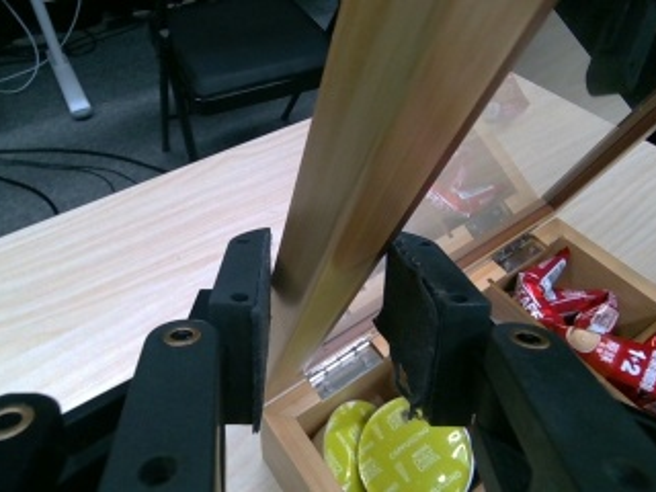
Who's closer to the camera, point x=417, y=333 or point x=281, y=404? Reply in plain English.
Of point x=417, y=333 and point x=281, y=404, the one in front from the camera's view is point x=417, y=333.
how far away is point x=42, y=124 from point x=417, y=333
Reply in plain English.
Measured in 3D, the distance from point x=417, y=333 to point x=42, y=124 is 1.727 m.
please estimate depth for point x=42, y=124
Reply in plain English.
The camera sees point x=42, y=124 at a depth of 1.435 m.
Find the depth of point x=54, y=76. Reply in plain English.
The z-distance from the camera to point x=54, y=76 is 1.630 m.
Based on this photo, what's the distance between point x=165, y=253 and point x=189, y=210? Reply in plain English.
Straight-line distance, point x=165, y=253 to point x=189, y=210: 0.051 m.
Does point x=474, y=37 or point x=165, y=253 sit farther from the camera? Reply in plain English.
Given point x=474, y=37 and point x=165, y=253, the farther one from the lens is point x=165, y=253.
